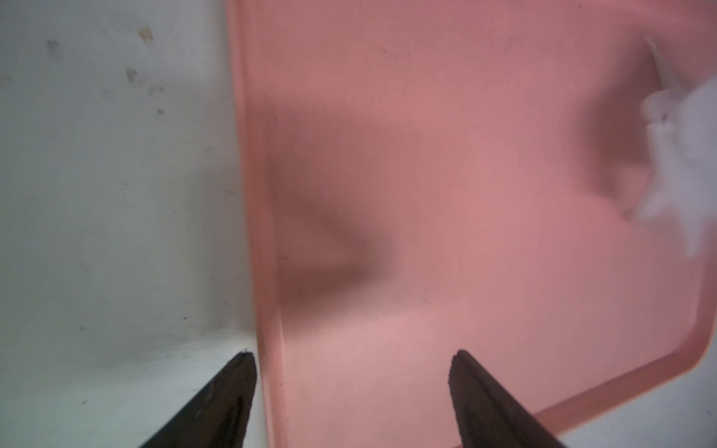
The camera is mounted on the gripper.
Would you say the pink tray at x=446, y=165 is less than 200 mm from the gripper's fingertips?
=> Yes
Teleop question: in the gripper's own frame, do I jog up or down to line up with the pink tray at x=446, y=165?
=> Up
